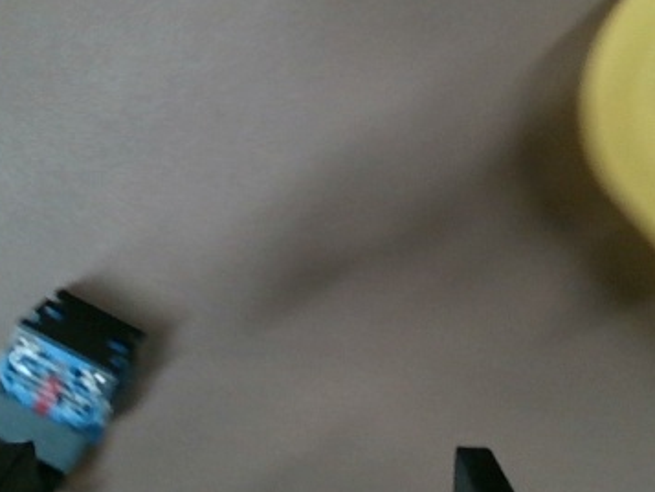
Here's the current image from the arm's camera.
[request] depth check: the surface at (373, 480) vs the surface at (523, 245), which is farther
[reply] The surface at (373, 480).
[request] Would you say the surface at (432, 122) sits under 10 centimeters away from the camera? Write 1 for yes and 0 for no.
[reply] 0
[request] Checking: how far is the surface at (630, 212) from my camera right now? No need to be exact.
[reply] 20 centimeters.
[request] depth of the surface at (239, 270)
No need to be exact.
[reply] 22 centimeters.
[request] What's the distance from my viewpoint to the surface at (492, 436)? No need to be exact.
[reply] 23 centimeters.
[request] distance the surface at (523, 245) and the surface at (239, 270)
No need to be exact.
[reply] 9 centimeters.
